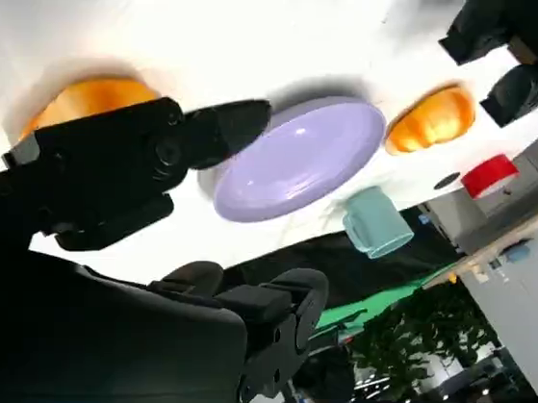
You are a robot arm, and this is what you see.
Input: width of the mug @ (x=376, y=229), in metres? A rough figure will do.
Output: 0.08 m
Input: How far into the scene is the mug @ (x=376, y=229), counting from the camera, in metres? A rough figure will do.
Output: 0.57 m
